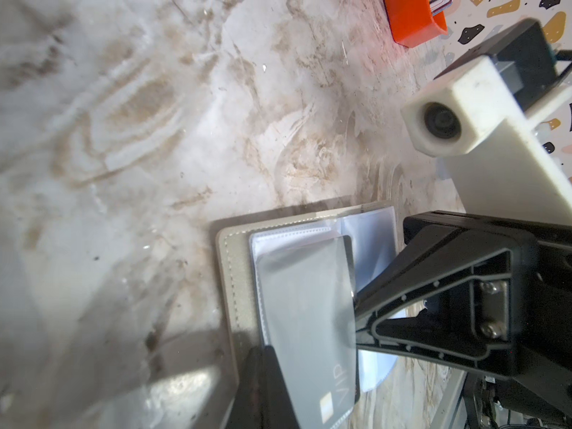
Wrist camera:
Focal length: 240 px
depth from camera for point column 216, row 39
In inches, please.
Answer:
4.5 inches
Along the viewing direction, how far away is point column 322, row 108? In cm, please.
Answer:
17.3 centimetres
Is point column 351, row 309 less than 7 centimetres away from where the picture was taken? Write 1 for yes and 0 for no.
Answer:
0
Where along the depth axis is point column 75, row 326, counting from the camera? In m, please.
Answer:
0.059 metres
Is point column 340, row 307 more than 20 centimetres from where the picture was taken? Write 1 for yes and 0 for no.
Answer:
0
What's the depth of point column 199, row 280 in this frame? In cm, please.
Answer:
8.7 centimetres
